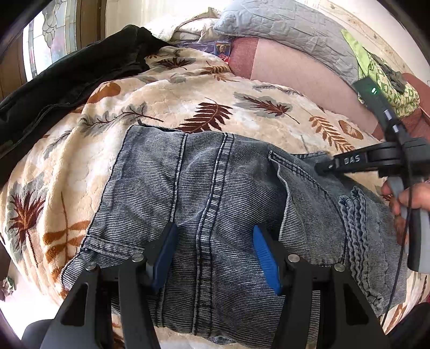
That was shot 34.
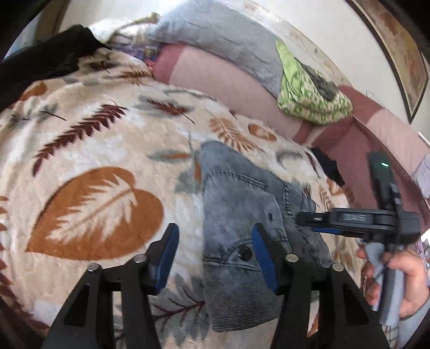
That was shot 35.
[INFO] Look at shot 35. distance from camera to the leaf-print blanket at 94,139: 186 mm
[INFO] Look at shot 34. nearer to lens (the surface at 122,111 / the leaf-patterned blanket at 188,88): The surface at 122,111
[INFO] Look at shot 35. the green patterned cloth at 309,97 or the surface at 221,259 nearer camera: The surface at 221,259
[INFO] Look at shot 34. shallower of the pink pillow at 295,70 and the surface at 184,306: The surface at 184,306
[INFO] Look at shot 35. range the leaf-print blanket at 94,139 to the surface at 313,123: 891 mm
